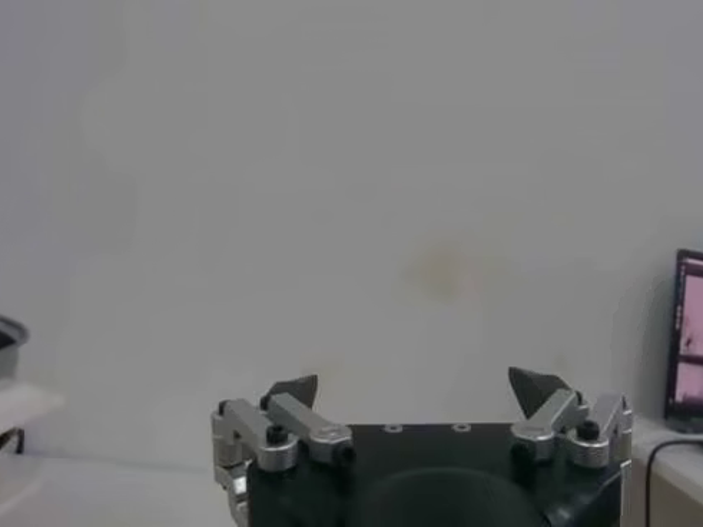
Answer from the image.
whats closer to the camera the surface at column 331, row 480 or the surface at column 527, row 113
The surface at column 331, row 480
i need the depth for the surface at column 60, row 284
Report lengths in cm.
66.2 cm
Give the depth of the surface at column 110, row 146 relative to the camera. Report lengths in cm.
66.9 cm
